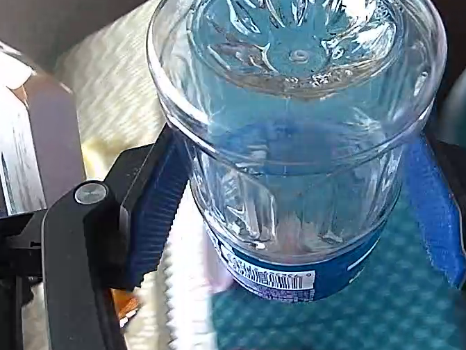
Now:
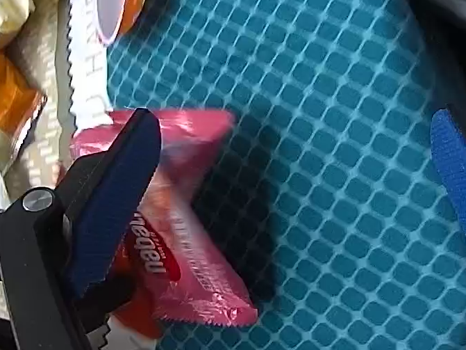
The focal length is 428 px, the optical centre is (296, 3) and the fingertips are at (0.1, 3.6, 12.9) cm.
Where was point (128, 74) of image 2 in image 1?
[231, 312]
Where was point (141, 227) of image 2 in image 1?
out of view
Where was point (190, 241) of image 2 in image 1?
out of view
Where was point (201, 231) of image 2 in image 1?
out of view
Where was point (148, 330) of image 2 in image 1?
out of view
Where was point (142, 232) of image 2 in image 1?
out of view
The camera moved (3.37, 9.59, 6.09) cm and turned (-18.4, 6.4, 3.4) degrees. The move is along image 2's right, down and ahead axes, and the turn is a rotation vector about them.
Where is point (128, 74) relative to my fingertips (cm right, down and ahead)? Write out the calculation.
Match in image 1: (231, 312)
Lens distortion: large, but it has little effect on this depth
With the camera's turn undone = (231, 312) rotated by (18.4, -6.4, -3.4) degrees = (207, 145)
Shift in x = 207 - 128 = 79 px
Pixels from centre = 207 - 296 = -89 px
Depth = (focal length * move right - pixels from centre * move ahead) / shift = (428 * 3.37 - (-89) * 6.09) / 79 = (1442.36 - (-542.01)) / 79 = 1984.37 / 79 = 25.1 cm
Right of the camera ~ -10.5 cm
Down from the camera ~ 4.4 cm
From the fingertips = (right, down, depth) - fingertips = (-10.5, 4.4, 25.1) - (0.1, 3.6, 12.9) = (-10.6, 0.8, 12.2) cm
Is that point where the fingertips would close? no
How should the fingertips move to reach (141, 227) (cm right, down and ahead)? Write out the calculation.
Match in image 1: out of view, so can't triangulate
Estimated depth ~ 16.6 cm
Right of the camera ~ -7.0 cm
Down from the camera ~ 10.2 cm
From the fingertips = (right, down, depth) - fingertips = (-7.0, 10.2, 16.6) - (0.1, 3.6, 12.9) = (-7.1, 6.6, 3.7) cm
Is that point where the fingertips would close? no
